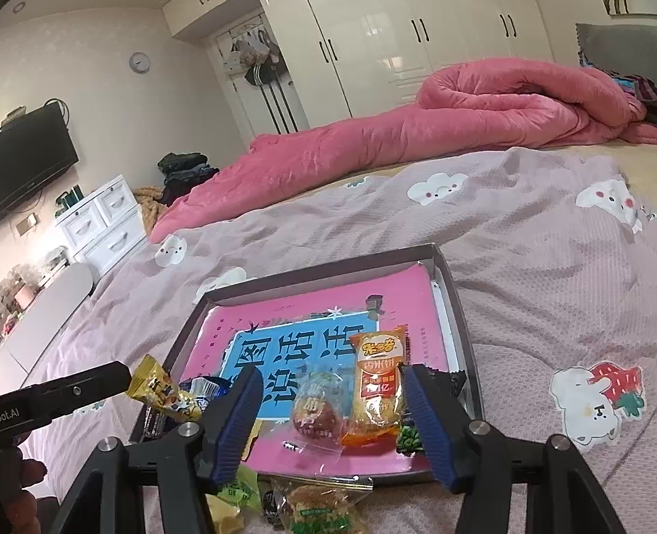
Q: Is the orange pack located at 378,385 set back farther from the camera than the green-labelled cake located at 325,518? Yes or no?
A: Yes
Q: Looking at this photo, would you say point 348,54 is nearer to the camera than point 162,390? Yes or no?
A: No
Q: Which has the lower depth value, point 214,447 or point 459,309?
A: Point 214,447
